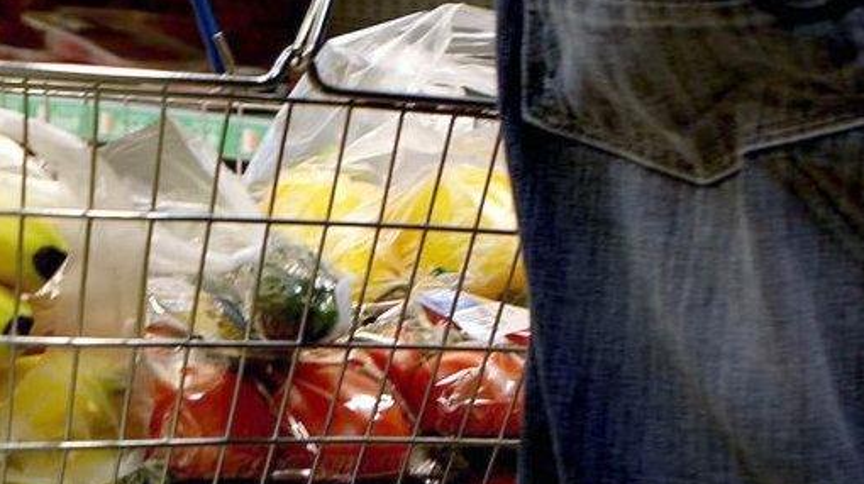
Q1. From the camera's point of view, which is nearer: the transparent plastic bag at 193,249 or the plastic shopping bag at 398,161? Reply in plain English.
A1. the transparent plastic bag

